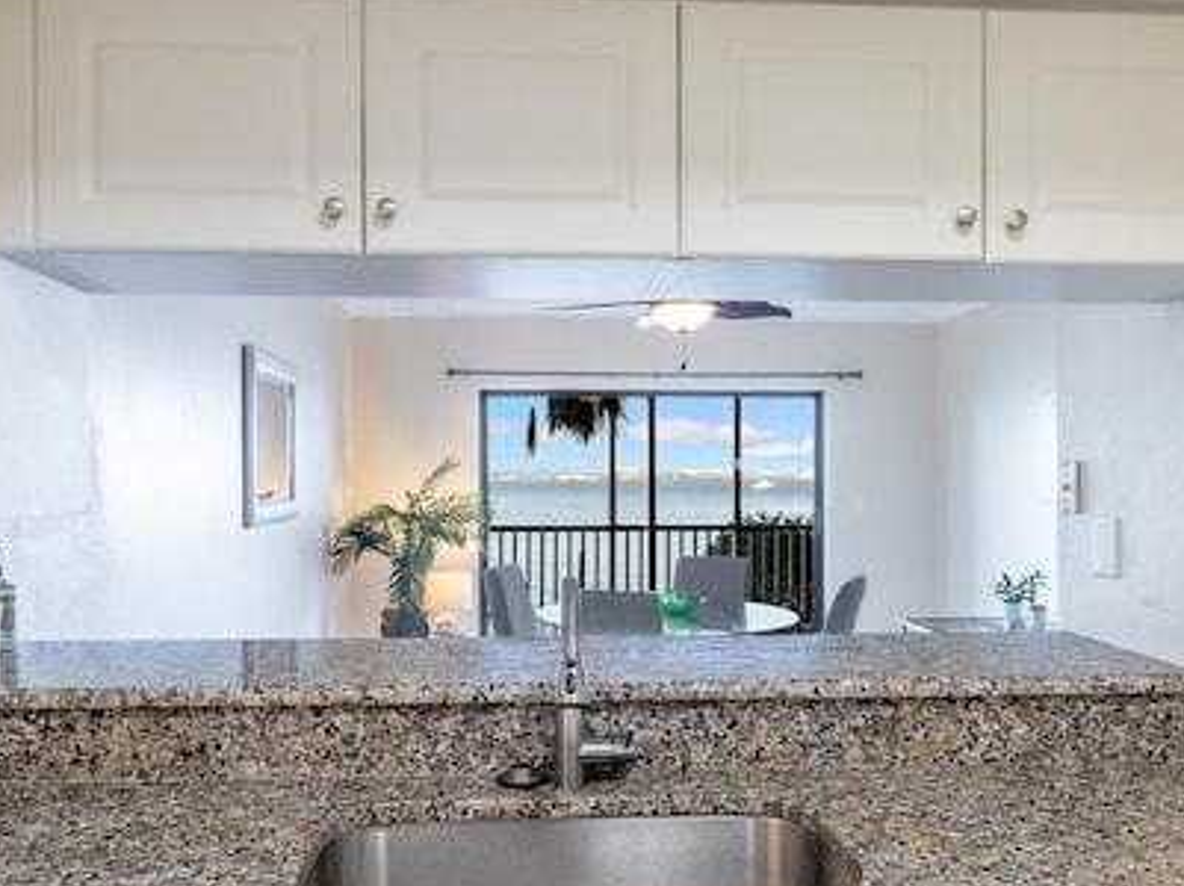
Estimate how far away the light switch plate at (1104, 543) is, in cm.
191.3
